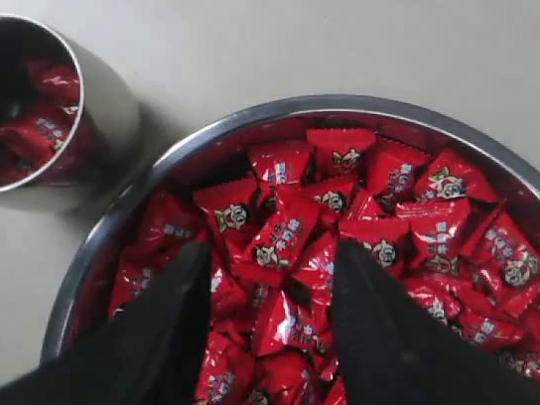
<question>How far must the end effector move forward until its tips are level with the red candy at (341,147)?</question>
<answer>9.5 centimetres</answer>
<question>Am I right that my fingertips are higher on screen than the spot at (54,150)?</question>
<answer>No</answer>
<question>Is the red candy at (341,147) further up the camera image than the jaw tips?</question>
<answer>Yes</answer>
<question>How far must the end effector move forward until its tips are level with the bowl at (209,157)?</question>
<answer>9.7 centimetres</answer>
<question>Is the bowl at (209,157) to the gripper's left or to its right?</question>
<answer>Left</answer>
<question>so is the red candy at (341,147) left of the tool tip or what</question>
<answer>No</answer>
